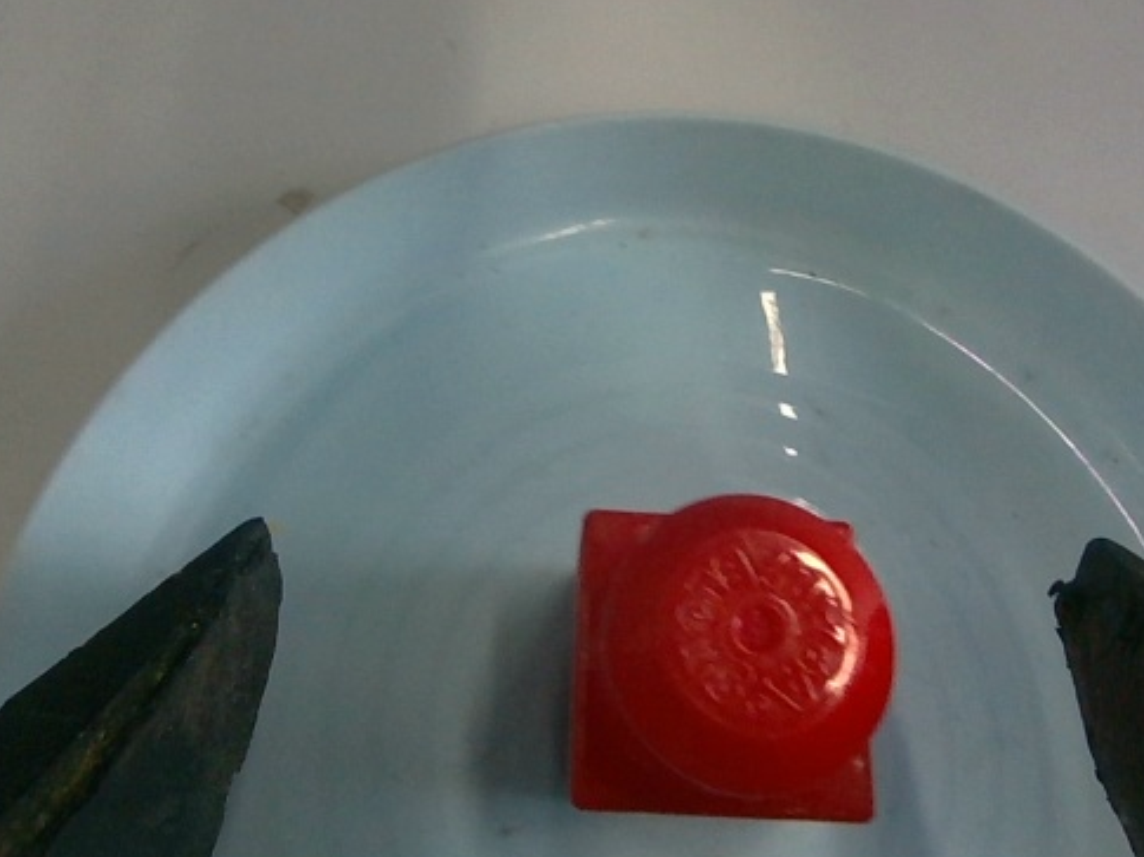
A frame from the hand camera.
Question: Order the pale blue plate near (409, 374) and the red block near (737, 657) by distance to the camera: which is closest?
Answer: The red block is in front.

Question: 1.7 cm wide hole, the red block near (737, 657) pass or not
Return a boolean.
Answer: False

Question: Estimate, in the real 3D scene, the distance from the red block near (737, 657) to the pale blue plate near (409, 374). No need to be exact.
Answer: I'd say 8 cm.

